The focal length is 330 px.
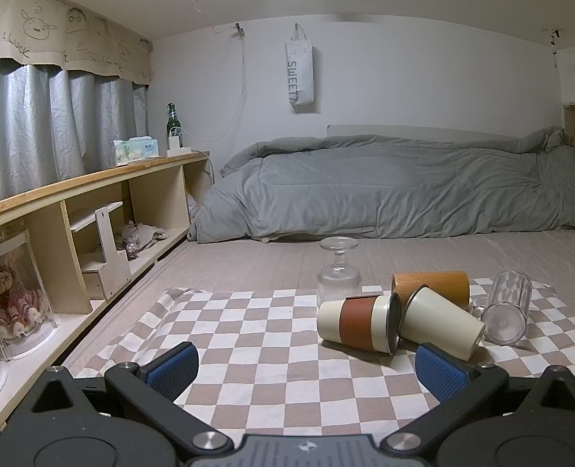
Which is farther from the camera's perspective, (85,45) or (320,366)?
(85,45)

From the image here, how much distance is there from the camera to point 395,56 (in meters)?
1.35

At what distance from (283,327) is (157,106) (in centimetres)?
142.9

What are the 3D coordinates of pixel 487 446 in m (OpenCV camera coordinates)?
(0.040, 0.042, 0.047)

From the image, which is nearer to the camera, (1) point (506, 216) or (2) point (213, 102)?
(1) point (506, 216)

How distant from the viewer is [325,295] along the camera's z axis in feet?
1.64

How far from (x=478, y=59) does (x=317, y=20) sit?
826mm

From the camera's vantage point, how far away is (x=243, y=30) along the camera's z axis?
1356 mm

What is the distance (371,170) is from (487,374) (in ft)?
4.00

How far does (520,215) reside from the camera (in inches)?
42.81

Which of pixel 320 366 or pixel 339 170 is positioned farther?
pixel 339 170

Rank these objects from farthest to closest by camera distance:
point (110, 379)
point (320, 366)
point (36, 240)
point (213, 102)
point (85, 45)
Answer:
point (213, 102) → point (85, 45) → point (36, 240) → point (320, 366) → point (110, 379)

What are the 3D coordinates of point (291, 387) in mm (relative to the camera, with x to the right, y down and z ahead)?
(4, 184, 366)

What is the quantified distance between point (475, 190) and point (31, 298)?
1.48 m

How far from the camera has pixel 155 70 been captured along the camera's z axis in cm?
143.7

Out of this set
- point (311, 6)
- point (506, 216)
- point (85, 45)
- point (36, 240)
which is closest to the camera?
point (36, 240)

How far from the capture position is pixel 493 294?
1.365ft

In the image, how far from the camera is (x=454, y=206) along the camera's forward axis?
3.757ft

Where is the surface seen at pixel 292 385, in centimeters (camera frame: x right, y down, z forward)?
(0.5, 18.3, 36.8)

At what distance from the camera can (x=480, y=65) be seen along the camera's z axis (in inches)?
51.48

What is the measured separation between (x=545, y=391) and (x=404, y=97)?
5.196 feet

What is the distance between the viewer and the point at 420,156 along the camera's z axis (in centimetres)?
131.0

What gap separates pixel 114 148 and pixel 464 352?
1.18 metres
